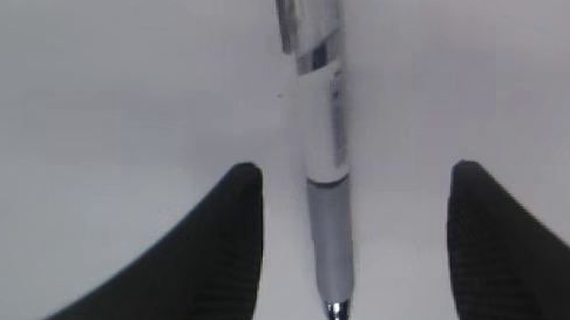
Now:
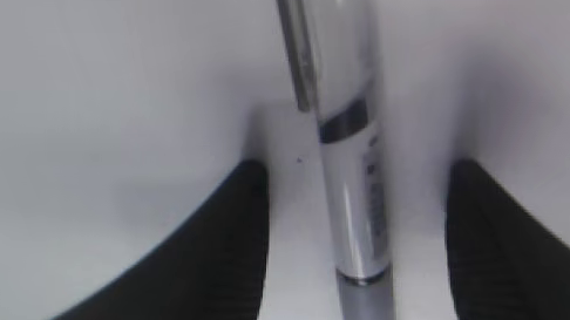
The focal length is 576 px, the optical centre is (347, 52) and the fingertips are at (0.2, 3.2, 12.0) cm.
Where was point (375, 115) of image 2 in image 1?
[341, 55]
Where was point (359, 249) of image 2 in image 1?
[323, 158]
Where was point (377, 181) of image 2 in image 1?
[340, 104]
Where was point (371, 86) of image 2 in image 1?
[337, 32]
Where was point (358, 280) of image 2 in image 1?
[322, 185]
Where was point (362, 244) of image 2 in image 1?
[326, 155]
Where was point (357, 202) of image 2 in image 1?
[323, 120]
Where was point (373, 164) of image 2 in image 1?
[337, 91]
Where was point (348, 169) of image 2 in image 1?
[317, 93]
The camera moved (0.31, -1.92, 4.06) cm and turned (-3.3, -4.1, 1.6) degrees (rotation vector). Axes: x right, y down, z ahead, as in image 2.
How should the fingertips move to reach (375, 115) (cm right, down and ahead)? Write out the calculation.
Match in image 1: (341, 55)
Lens distortion: small
Corrected for the turn = (341, 55) rotated by (3.3, 4.1, -1.6) degrees = (382, 21)
Shift in y = 21 - 115 = -94 px
Pixels from centre = 21 - 52 = -31 px
Depth = (focal length · move down - pixels from centre · move ahead) / shift = (576 · (-1.92) - (-31) · 4.06) / (-94) = (-1105.92 - (-125.86)) / (-94) = -980.06 / (-94) = 10.4 cm
Right of the camera = (x - centre x) · depth / focal length = (375 - 347) · 10.4 / 576 = 0.5 cm
Down from the camera = (y - centre y) · depth / focal length = (115 - 52) · 10.4 / 576 = 1.1 cm
Offset = (right, down, depth) - fingertips = (0.5, 1.1, 10.4) - (0.2, 3.2, 12.0) = (0.3, -2.1, -1.6) cm
Between the fingers? no
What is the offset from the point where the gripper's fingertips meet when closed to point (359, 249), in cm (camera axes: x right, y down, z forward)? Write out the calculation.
Match in image 1: (323, 158)
Lens distortion: small
Corrected for the turn = (323, 158) rotated by (3.3, 4.1, -1.6) degrees = (367, 124)
Shift in y = 124 - 249 = -125 px
Pixels from centre = 124 - 52 = 72 px
Depth = (focal length · move down - pixels from centre · move ahead) / shift = (576 · (-1.92) - 72 · 4.06) / (-125) = (-1105.92 - 292.32) / (-125) = -1398.24 / (-125) = 11.2 cm
Right of the camera = (x - centre x) · depth / focal length = (359 - 347) · 11.2 / 576 = 0.2 cm
Down from the camera = (y - centre y) · depth / focal length = (249 - 52) · 11.2 / 576 = 3.8 cm
Offset = (right, down, depth) - fingertips = (0.2, 3.8, 11.2) - (0.2, 3.2, 12.0) = (0.0, 0.6, -0.8) cm
Between the fingers? yes
